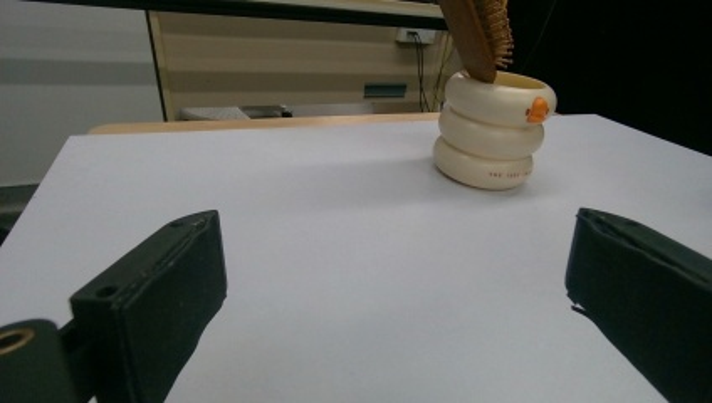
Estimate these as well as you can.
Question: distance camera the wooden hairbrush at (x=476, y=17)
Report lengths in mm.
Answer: Maybe 285 millimeters.

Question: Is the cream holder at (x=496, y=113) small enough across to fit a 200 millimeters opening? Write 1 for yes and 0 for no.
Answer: 1

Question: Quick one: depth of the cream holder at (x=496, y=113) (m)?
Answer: 0.316 meters.

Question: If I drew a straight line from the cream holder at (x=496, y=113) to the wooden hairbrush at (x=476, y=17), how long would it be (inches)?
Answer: My estimate is 3.1 inches.

